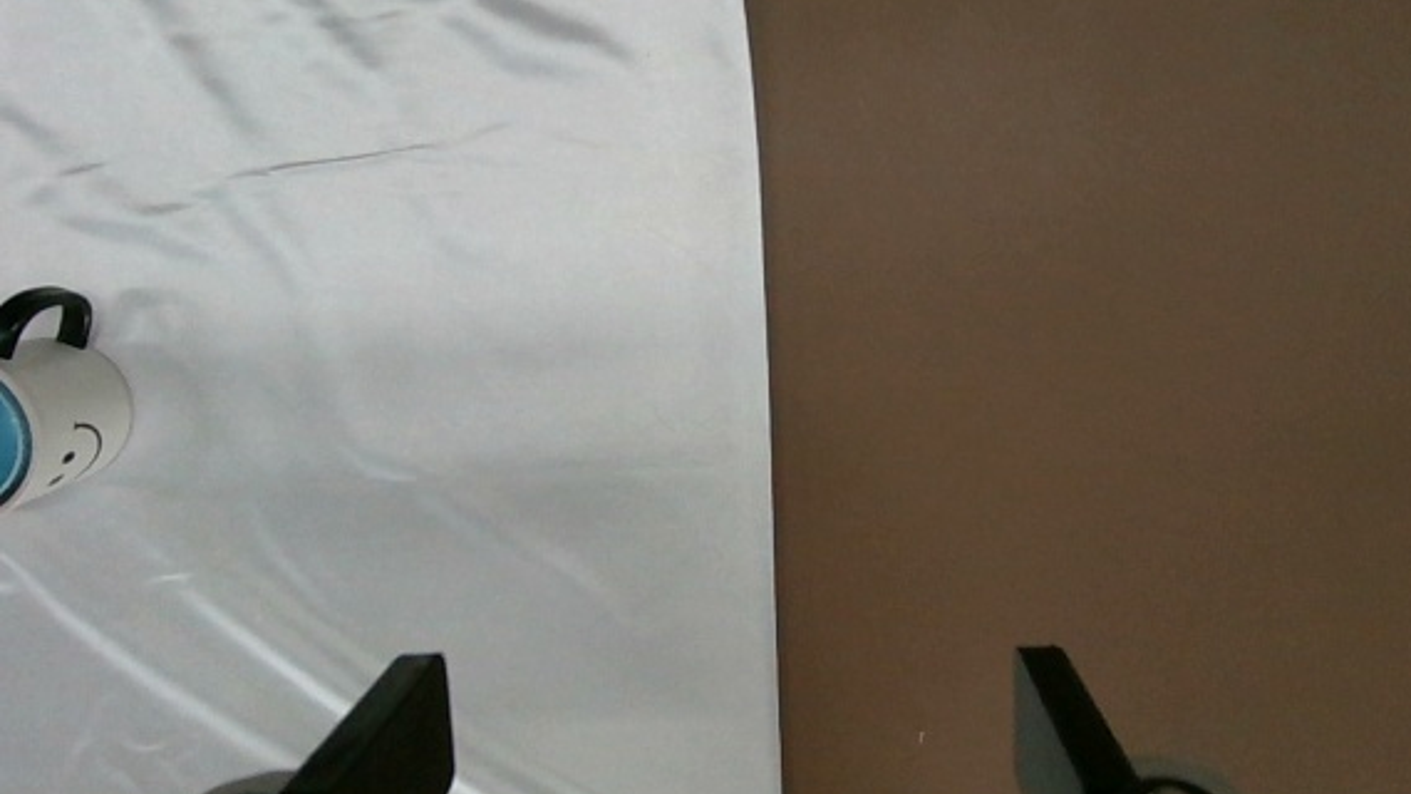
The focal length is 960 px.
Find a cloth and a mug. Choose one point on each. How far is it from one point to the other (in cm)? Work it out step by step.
Cloth: pixel (378, 147), depth ≈ 56.4 cm
Mug: pixel (63, 390), depth ≈ 52.1 cm
Difference in the image plane ≈ 20.9 cm
Depth difference = 56.4 − 52.1 = 4.3 cm
Total distance = √(difference in the image plane² + depth difference²) = √(20.9² + 4.3²) = 21.3 cm
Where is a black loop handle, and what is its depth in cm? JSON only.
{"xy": [30, 303], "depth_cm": 52.1}
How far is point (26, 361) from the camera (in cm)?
51.0
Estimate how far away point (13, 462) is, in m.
0.486
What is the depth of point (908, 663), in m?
0.617
